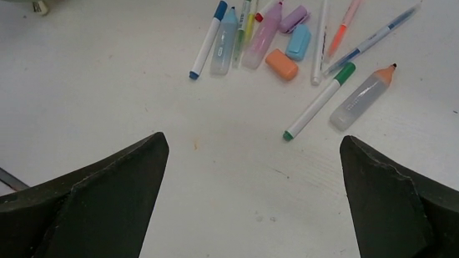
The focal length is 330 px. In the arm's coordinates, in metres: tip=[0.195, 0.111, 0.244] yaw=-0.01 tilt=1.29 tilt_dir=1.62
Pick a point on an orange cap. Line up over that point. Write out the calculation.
Orange cap: at (385, 74)
Going straight down, the gripper lands at: (300, 200)
Offset right in the picture ≈ 0.105 m
Offset up in the picture ≈ 0.139 m
Picture right, in the arm's axes = (cos(yaw), sin(yaw)) = (cos(-0.01), sin(-0.01)) = (1.000, -0.010)
Picture up, in the arm's axes = (-sin(yaw), cos(yaw)) = (0.010, 1.000)
Move = offset right × picture right + offset up × picture up = 0.105 × (1.000, -0.010) + 0.139 × (0.010, 1.000) = (0.106, 0.138) m
Target = tip + move = (0.195, 0.111) + (0.106, 0.138) = (0.301, 0.249) m
Length of the move = √(0.106² + 0.138²) = 0.174 m
Lined up before the move (within 0.02 m)? 0.174 ≥ 0.02, so no
